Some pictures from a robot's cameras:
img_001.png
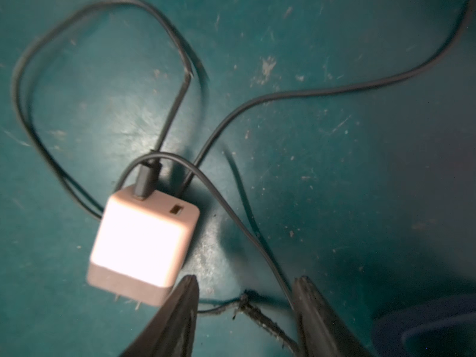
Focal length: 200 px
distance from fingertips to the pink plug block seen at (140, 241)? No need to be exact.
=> 52 millimetres.
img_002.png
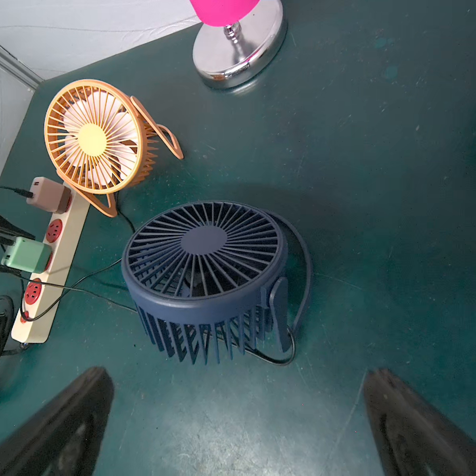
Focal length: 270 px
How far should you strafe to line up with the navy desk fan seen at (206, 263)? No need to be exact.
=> Left: 20 millimetres.
